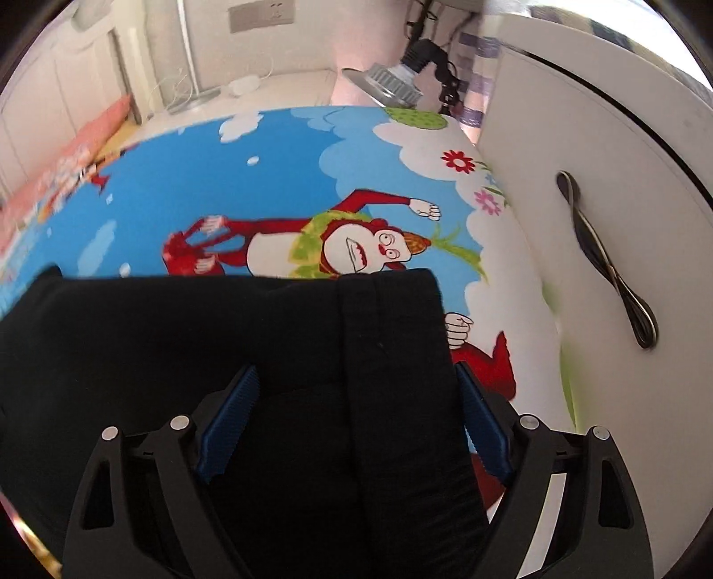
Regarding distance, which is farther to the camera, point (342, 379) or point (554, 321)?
point (554, 321)

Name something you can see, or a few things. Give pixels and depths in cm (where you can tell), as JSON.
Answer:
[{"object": "white cabinet door", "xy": [602, 222]}, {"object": "bright blue cartoon-printed bed sheet", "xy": [187, 201], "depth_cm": 19.9}]

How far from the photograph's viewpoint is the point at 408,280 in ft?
0.403

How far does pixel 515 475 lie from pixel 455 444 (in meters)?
0.041

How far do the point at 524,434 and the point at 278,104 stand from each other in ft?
1.765

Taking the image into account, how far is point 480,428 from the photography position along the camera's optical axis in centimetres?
7.8

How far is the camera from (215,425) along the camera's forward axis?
0.226ft

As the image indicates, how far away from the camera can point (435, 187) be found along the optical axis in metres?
0.212

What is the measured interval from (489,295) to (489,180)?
13.4cm

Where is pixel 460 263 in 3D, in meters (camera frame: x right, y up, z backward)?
(0.069, 0.020, -0.172)

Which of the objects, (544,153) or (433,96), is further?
(433,96)

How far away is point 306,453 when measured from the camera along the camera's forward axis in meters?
0.090

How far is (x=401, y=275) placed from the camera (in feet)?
0.408

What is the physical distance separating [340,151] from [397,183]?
68 mm

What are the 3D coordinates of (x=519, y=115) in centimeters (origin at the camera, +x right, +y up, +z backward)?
(14.6, 16.0, -17.5)

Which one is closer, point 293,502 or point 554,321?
point 293,502

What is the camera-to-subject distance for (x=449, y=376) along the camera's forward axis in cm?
10.3

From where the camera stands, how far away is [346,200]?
0.645 feet
